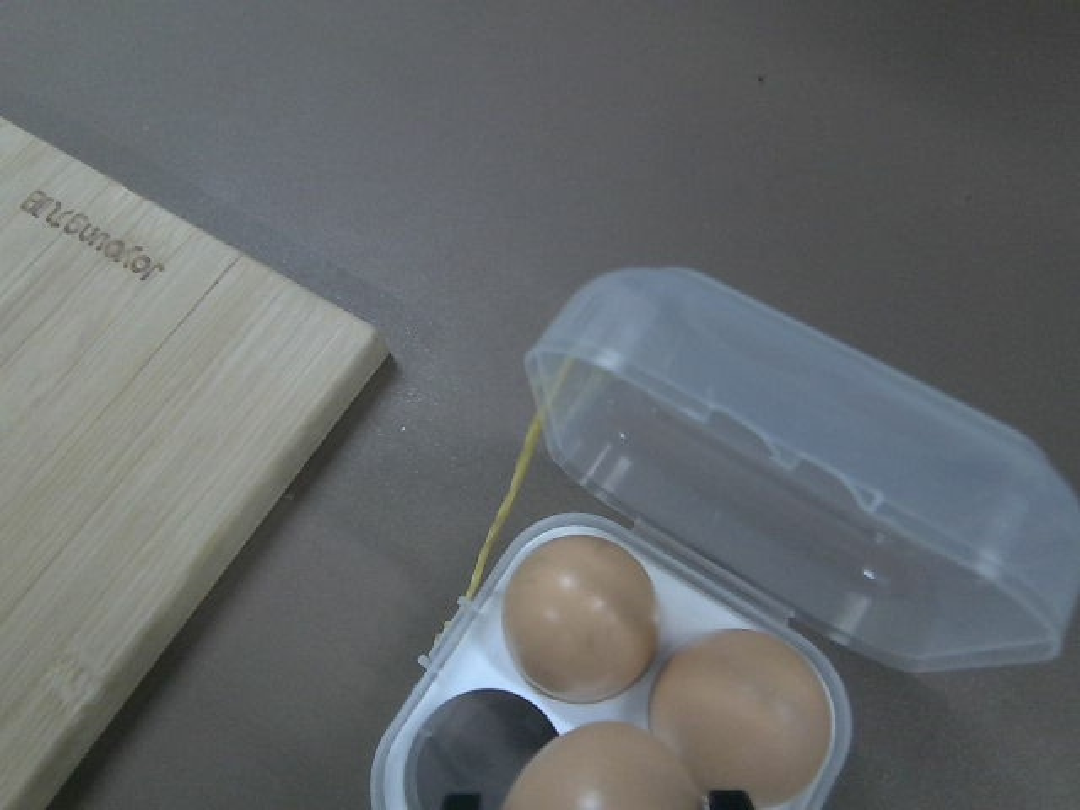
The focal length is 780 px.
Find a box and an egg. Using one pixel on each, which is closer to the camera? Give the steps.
Box: at (650, 392), depth ≈ 12.6 cm
Egg: at (579, 603), depth ≈ 19.3 cm
Compare the depths: 12.6 < 19.3
Closer to the camera: box
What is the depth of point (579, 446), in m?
0.209
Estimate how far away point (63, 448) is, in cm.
26.3
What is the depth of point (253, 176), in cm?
32.5
